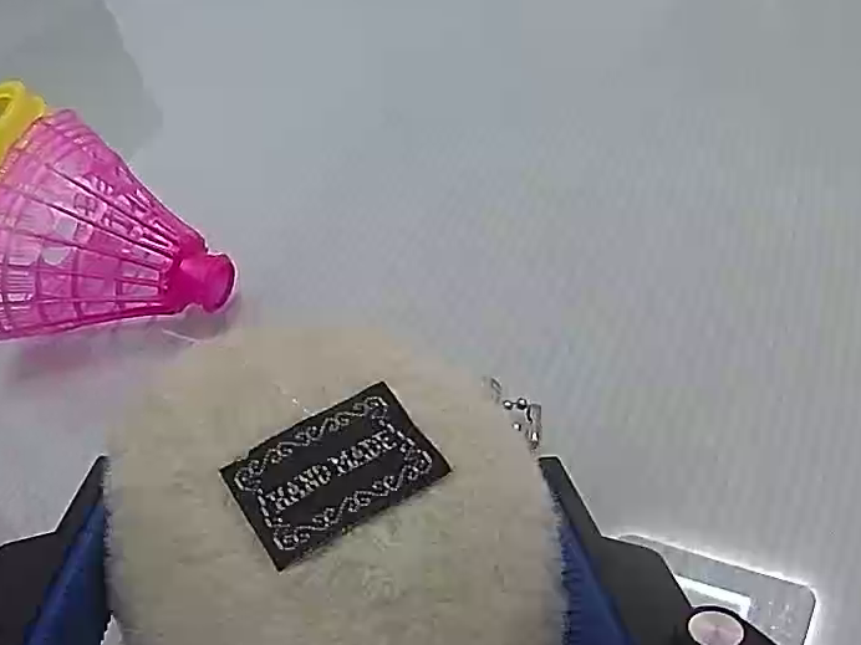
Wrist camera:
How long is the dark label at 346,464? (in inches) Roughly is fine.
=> 1 inch
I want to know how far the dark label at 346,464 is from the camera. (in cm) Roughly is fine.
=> 10 centimeters
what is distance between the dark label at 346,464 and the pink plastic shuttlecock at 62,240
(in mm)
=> 121 millimeters
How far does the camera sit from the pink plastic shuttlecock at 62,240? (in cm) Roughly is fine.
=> 19 centimeters
